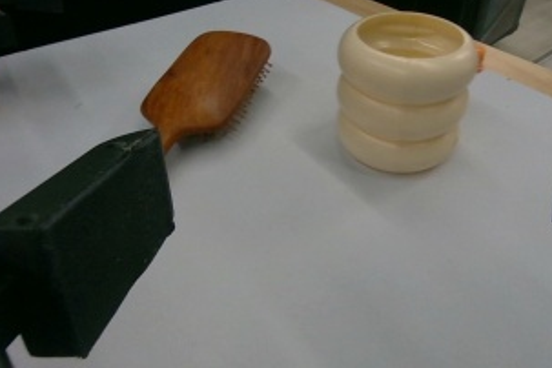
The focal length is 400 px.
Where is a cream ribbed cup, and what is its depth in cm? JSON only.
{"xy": [408, 93], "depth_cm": 26.7}
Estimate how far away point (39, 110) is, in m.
0.375
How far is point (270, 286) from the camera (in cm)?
24.1
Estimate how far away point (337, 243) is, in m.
0.267
